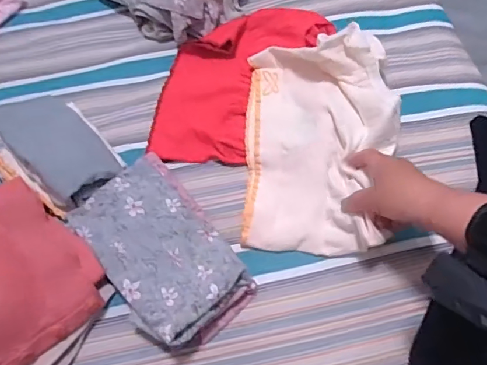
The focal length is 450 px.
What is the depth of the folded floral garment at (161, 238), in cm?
48.5
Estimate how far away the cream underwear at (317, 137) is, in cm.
55.2
